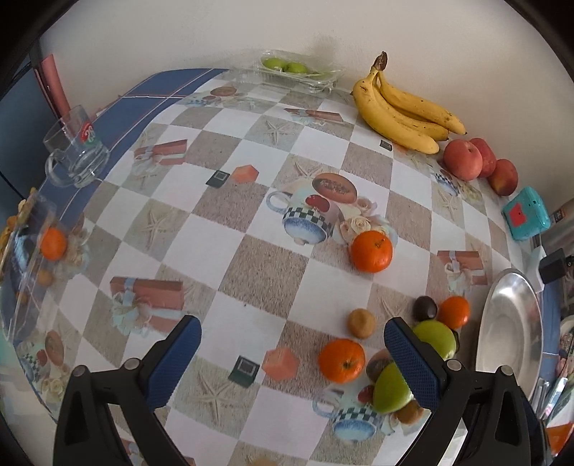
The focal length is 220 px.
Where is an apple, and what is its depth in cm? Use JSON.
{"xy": [463, 159], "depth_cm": 24.7}
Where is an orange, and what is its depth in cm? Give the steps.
Location: (371, 248)
Opposite edges: (370, 230), (370, 272)
Apparent size = 272 - 230 = 42 px
Physical size ≈ 3.8 cm
Depth = focal length × physical size / apparent size = 220 × 3.8 / 42 = 19.9 cm
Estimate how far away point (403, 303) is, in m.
0.197
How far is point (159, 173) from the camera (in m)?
0.233
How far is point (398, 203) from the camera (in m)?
0.242
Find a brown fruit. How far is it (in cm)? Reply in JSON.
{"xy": [361, 322], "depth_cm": 16.8}
